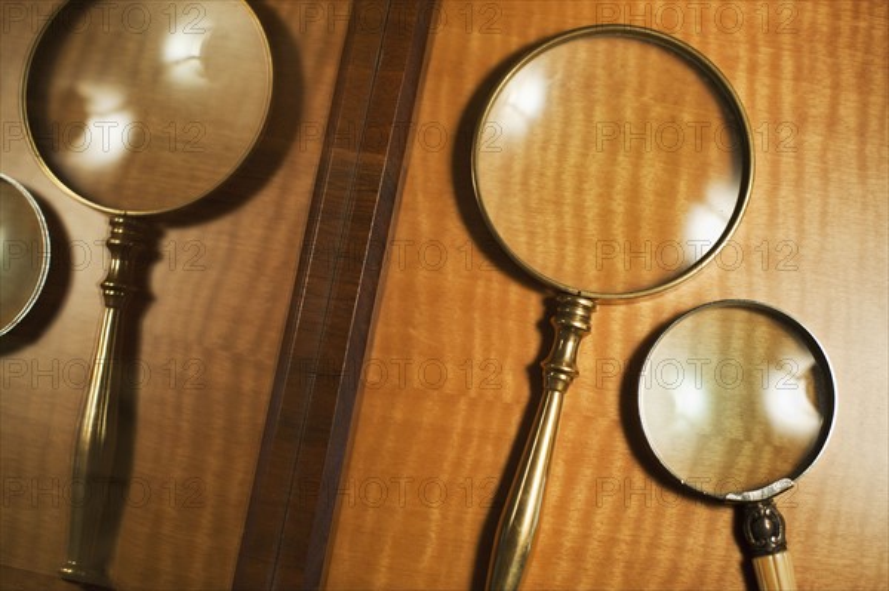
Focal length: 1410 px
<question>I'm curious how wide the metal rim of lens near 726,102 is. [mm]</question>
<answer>100</answer>
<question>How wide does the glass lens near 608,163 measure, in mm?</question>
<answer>96</answer>
